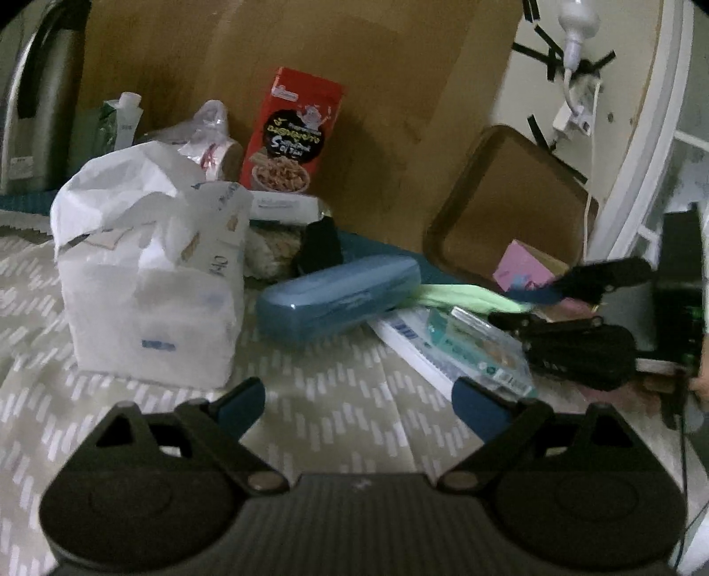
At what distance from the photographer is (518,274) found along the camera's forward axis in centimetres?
43.8

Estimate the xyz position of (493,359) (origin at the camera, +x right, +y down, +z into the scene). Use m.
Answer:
(0.096, 0.040, 0.226)

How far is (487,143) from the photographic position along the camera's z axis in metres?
0.458

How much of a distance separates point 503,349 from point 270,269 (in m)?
0.193

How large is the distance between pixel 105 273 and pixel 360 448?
0.457ft

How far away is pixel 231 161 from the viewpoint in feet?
1.085

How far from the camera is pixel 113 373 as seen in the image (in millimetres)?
123

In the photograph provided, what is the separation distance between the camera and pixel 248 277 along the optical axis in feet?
0.805

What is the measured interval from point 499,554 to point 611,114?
811 mm

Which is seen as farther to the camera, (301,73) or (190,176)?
(301,73)

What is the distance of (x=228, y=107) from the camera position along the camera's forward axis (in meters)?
0.364

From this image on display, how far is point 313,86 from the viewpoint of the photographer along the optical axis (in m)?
0.294

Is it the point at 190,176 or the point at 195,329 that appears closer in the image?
the point at 195,329

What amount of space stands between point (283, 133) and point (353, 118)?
0.146 meters

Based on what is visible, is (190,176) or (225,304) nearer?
(225,304)

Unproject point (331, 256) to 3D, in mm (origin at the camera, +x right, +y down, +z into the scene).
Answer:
(-25, -40, 275)

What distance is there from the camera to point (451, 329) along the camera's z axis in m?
0.242

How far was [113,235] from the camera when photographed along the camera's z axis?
0.102 meters

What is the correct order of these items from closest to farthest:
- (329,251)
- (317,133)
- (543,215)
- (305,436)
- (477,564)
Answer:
(477,564) < (305,436) < (329,251) < (317,133) < (543,215)

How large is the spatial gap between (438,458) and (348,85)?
45.0cm

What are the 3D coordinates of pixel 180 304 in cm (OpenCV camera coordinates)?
(-7.4, 0.0, 12.0)

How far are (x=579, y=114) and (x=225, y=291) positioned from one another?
1.933 feet

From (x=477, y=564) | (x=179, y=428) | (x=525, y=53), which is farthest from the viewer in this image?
(x=525, y=53)
